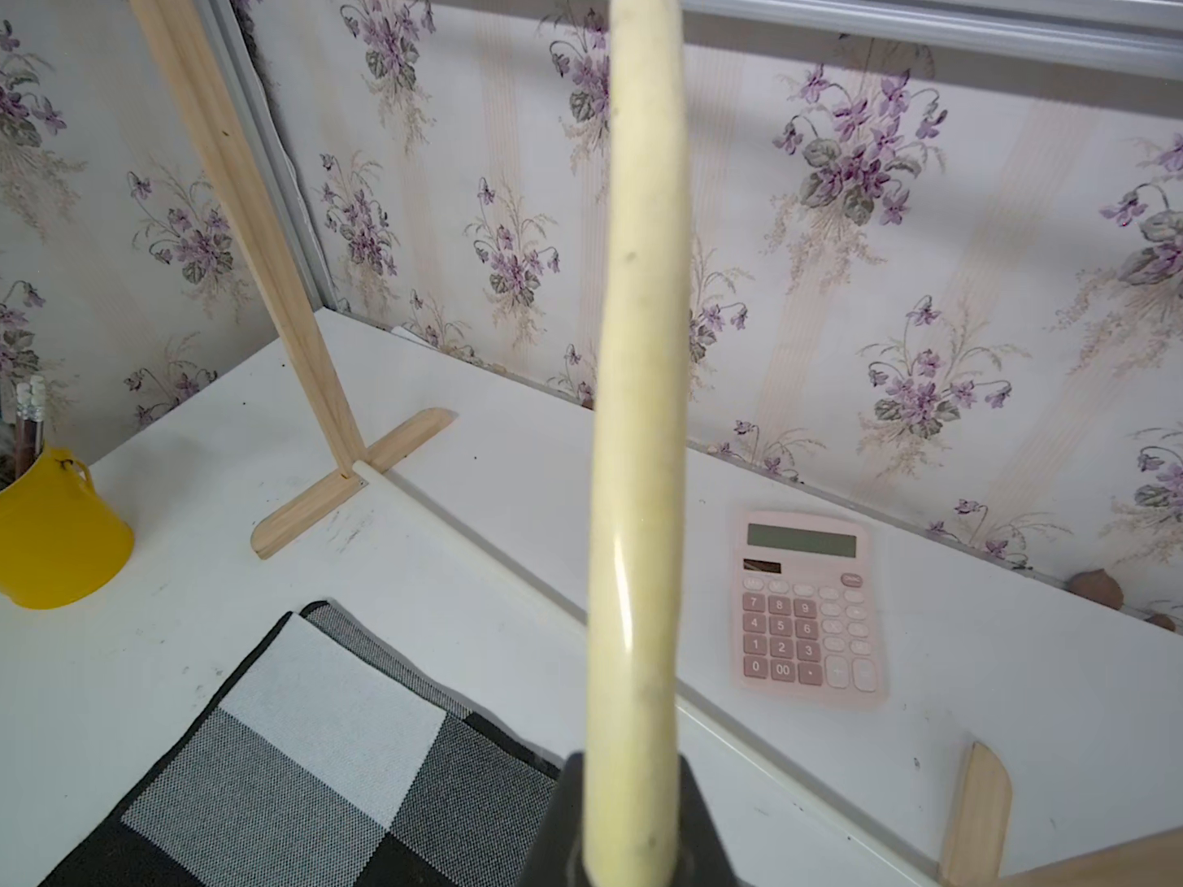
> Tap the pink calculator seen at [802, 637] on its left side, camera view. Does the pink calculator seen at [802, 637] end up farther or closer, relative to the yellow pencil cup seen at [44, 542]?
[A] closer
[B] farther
[B] farther
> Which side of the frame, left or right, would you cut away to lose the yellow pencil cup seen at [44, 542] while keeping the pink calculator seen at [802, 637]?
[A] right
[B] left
[B] left
